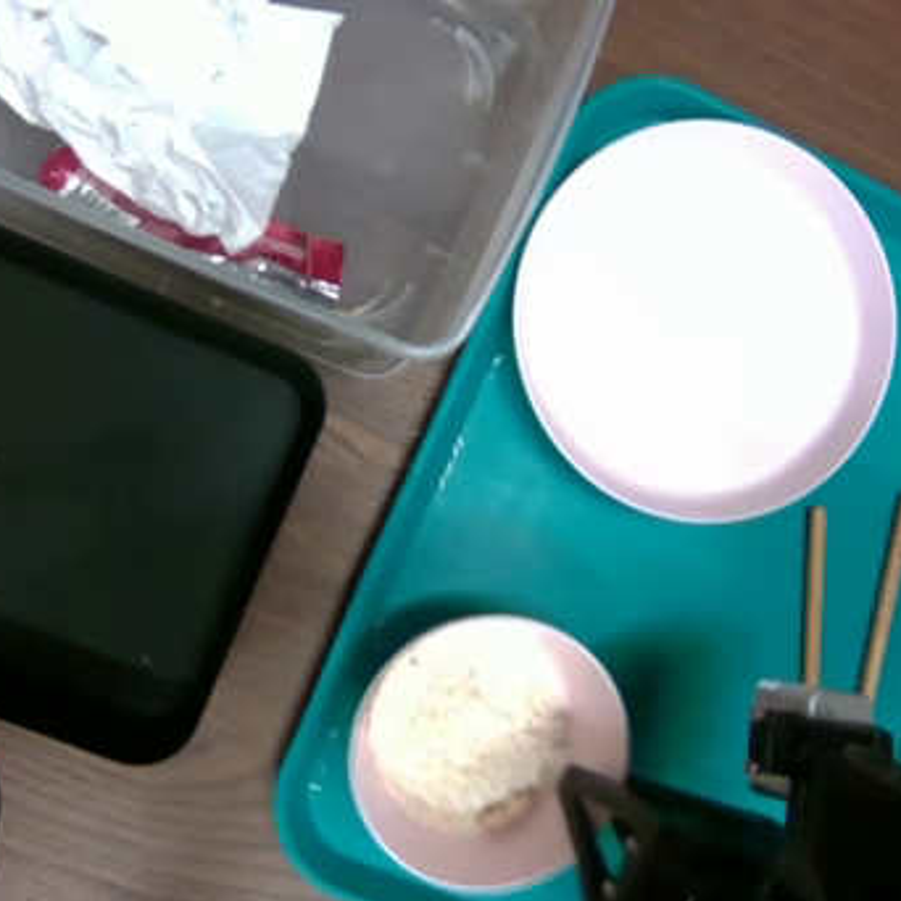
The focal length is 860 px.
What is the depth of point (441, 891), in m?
0.410
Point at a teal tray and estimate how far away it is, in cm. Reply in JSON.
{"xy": [507, 538], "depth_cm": 40.8}
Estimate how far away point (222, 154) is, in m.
0.353
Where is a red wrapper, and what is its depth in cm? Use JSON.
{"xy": [291, 259], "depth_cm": 35.2}
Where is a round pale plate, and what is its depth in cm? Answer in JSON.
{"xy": [707, 304], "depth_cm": 41.4}
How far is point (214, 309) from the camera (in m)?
0.391
